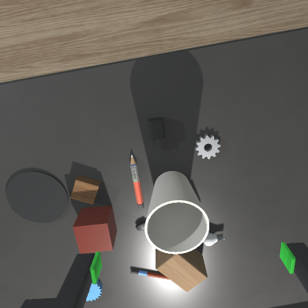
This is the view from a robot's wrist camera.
**Question:** How far must the end effector move forward until its tips are level with the bulb at (213, 238)?
Options: 653 millimetres | 413 millimetres | 261 millimetres | 165 millimetres
**Answer:** 261 millimetres

**Question:** The pencil at (136, 183): how far in front of the fingers, along the direction the hand points?
Options: 378 millimetres | 258 millimetres
**Answer:** 258 millimetres

**Question:** How far does the hand need to go straight ahead to be even with the block at (85, 189)?
Options: 78 millimetres | 139 millimetres | 248 millimetres | 442 millimetres
**Answer:** 248 millimetres

**Question:** For alignment with the block at (85, 189), what lateral step should the arm take?
Options: 133 millimetres left | 133 millimetres right
**Answer:** 133 millimetres left

**Question:** Quick one: lateral offset from the jaws to the cube at (95, 229)?
Options: 117 millimetres right | 117 millimetres left
**Answer:** 117 millimetres left

**Question:** What is the current distance between the fingertips and the plug at (140, 226)?
Options: 164 millimetres | 308 millimetres | 87 millimetres | 46 millimetres
**Answer:** 308 millimetres

**Question:** What side-to-side motion aligns the claw with the bulb at (213, 238)?
Options: 63 millimetres left | 63 millimetres right
**Answer:** 63 millimetres right

